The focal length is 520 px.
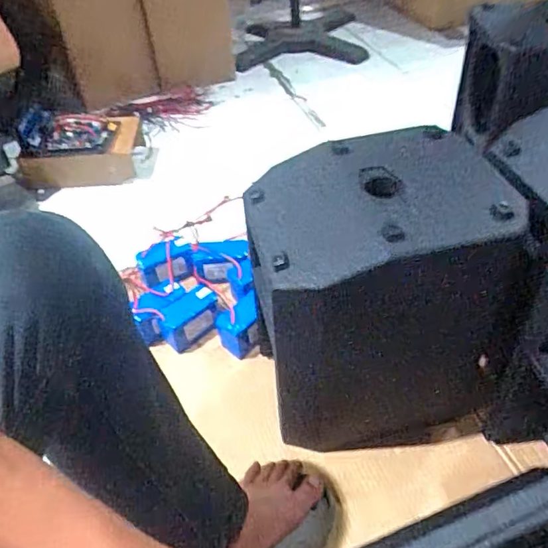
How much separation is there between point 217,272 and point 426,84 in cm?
107.5

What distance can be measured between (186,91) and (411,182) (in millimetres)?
1338

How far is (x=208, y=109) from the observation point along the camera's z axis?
5.436 ft

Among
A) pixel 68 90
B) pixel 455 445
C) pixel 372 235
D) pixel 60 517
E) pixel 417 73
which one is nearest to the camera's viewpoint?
pixel 60 517

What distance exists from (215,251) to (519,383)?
596mm

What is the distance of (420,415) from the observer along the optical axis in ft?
2.558

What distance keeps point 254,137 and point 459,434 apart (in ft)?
3.965

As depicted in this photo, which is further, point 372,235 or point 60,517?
point 372,235

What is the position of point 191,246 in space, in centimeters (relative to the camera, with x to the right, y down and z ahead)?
(-16.8, -5.6, 105.9)

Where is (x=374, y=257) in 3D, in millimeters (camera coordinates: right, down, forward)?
(106, -17, 552)

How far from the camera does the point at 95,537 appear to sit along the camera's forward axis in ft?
0.992

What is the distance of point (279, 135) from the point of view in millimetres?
1738

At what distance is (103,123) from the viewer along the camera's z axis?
1341 millimetres

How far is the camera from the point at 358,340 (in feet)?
2.198

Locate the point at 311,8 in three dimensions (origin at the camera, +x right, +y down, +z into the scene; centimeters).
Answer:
(15.6, -110.7, 217.0)

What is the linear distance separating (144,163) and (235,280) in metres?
0.608

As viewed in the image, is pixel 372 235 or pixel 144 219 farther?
pixel 144 219

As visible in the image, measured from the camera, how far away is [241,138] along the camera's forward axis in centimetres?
171.5

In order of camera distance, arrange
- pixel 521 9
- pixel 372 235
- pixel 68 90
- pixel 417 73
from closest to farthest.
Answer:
pixel 372 235 < pixel 521 9 < pixel 417 73 < pixel 68 90

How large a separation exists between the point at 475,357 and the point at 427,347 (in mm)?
66

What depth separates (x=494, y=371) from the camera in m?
0.695

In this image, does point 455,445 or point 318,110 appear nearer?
point 455,445

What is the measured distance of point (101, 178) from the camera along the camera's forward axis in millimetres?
1357
